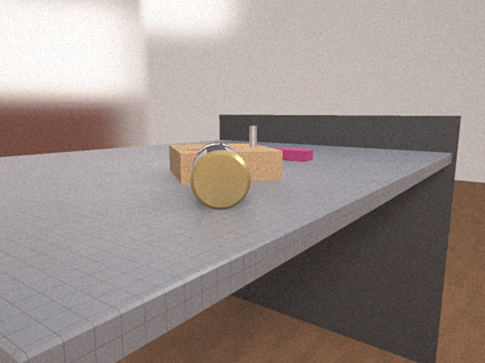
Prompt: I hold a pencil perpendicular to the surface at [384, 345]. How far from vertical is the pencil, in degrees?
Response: 89°

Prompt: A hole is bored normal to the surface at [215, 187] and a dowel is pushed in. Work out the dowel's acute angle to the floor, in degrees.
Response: 0°

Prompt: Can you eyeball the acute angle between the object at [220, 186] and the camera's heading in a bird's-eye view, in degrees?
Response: 6°

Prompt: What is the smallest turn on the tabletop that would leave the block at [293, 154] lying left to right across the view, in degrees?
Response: 32°

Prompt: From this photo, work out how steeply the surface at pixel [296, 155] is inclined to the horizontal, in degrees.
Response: 90°

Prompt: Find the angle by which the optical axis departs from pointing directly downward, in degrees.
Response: 80°

